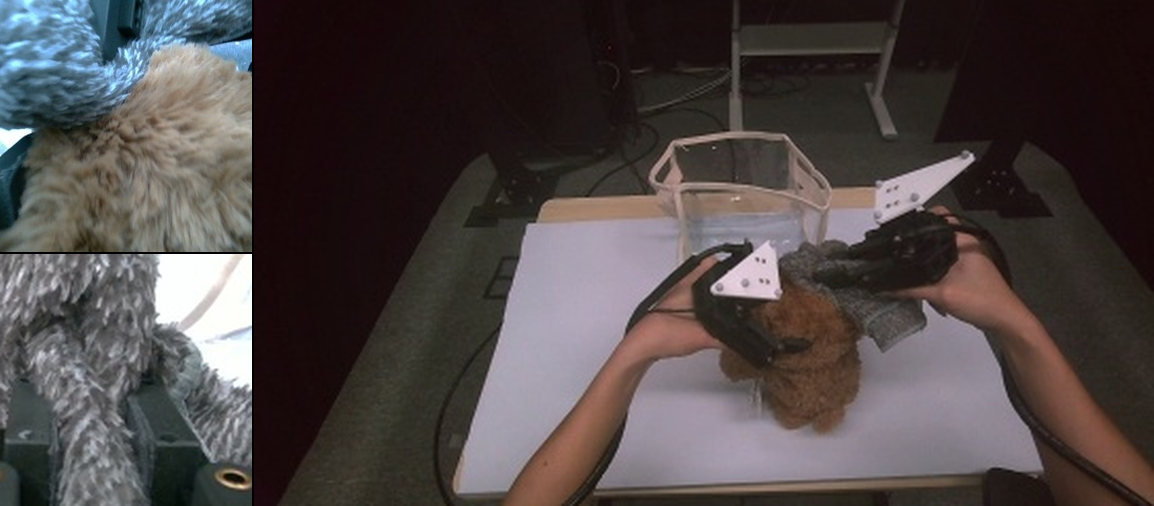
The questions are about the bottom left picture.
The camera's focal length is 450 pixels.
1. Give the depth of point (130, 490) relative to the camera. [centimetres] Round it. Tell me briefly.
Roughly 7 cm.
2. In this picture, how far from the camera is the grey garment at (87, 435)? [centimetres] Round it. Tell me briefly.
Approximately 8 cm.
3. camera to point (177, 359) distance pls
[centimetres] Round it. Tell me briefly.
The depth is 11 cm.
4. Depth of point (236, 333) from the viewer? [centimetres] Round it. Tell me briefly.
Its depth is about 46 cm.
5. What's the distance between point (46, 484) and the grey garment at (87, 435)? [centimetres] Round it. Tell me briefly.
Roughly 1 cm.
